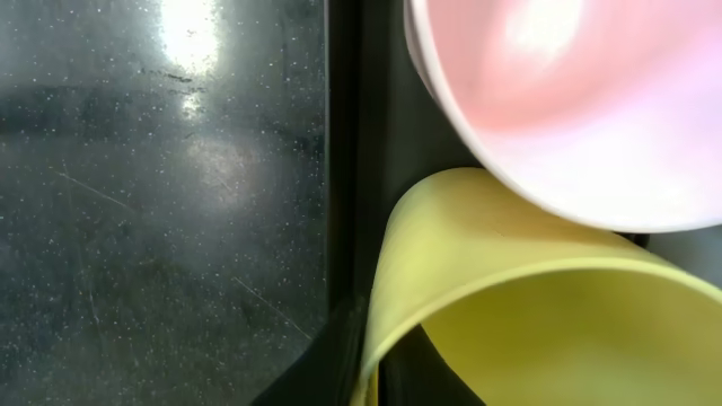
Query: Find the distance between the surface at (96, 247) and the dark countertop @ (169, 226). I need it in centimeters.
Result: My estimate is 3.4 centimeters.
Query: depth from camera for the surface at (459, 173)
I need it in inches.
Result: Roughly 5.1 inches.
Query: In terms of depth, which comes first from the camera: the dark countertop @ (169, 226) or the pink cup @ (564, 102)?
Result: The pink cup, it seems.
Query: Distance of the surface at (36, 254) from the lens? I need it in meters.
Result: That's 0.149 meters.
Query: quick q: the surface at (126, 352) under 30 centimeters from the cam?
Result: yes
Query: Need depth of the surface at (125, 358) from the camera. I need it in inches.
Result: Approximately 6.6 inches.
